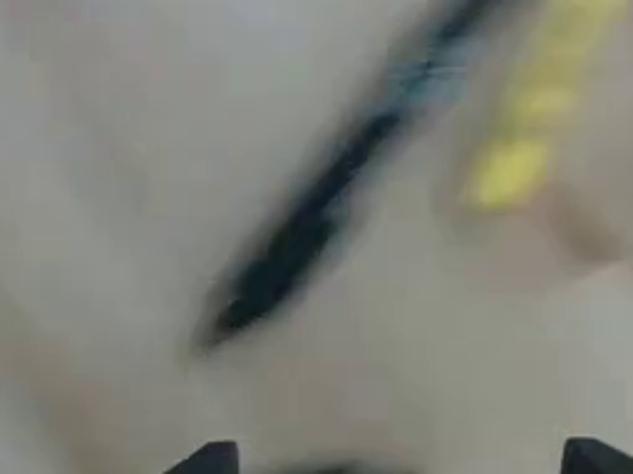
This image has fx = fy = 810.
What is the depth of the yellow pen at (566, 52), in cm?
18.6
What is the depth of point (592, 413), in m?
0.184
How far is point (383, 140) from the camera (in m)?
0.179
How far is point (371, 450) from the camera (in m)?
0.184
